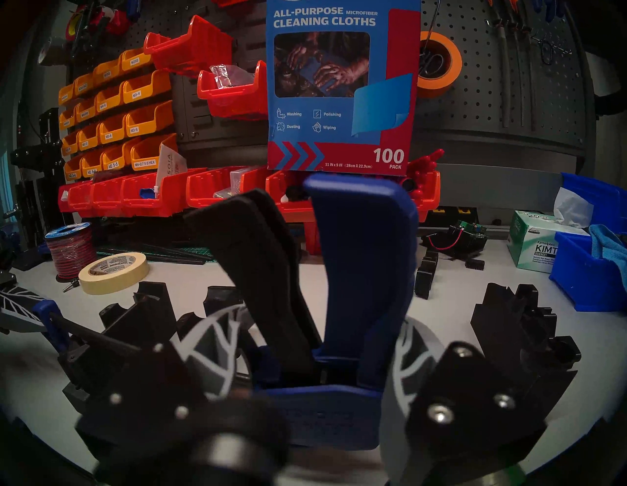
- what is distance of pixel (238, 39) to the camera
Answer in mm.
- 435 mm
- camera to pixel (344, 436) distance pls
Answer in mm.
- 102 mm
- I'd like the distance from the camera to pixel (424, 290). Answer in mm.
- 293 mm
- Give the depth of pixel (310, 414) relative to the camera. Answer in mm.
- 98 mm
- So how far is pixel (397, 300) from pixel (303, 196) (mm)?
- 293 mm
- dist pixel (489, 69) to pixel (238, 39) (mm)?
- 505 mm
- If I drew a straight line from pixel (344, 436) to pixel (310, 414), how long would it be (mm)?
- 24 mm
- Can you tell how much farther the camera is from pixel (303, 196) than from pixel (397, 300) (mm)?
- 279 mm
